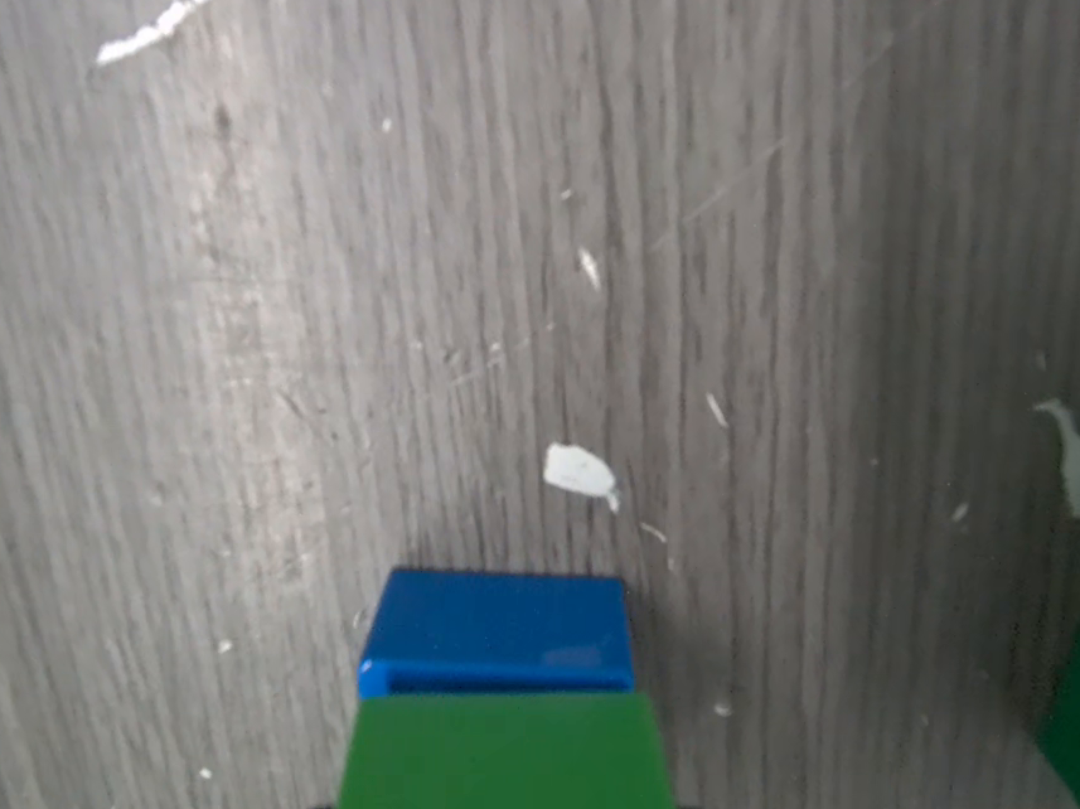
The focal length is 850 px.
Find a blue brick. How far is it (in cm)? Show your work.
Location: (469, 631)
Endpoints: (369, 634), (628, 627)
Apparent span = sqrt((628 - 369)^2 + (634 - 627)^2) = 259 px
Physical span ≈ 3.0 cm
Depth = focal length * physical span / apparent span = 850 * 3.0 / 259 = 9.8 cm
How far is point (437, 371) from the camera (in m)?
0.10
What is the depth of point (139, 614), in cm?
11.8
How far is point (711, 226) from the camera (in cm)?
9.8
